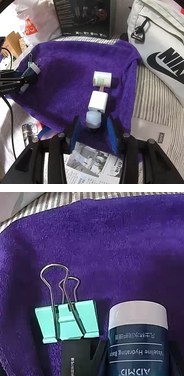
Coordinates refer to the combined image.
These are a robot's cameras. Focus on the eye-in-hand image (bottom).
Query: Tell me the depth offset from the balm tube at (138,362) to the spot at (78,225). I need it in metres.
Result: 0.083 metres
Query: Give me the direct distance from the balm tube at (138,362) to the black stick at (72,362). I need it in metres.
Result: 0.046 metres
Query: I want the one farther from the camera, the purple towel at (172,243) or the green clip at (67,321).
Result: the purple towel
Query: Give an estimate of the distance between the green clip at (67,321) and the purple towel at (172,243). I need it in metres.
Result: 0.118 metres
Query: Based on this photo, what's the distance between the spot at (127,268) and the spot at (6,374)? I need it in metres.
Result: 0.121 metres
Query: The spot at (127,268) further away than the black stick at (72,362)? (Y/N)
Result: Y
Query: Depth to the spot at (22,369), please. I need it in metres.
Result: 0.108 metres
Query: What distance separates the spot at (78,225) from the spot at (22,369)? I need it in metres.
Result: 0.124 metres
